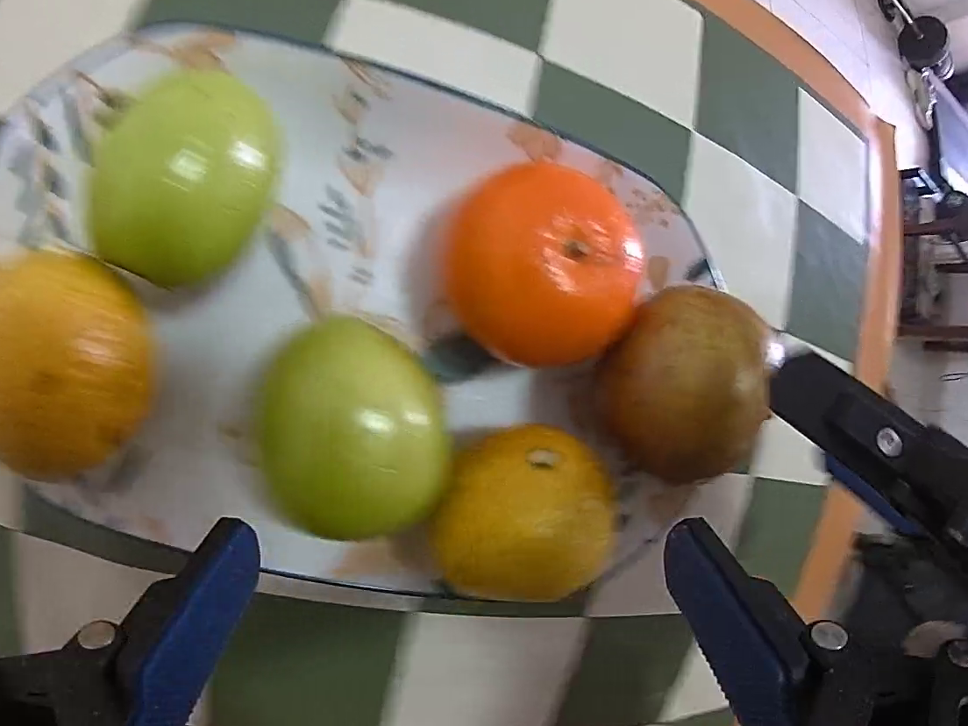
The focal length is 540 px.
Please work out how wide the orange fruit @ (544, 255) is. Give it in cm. 6.0 centimeters
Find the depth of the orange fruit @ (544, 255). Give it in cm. 15.1 centimeters
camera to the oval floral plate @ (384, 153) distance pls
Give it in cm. 17.5 centimeters
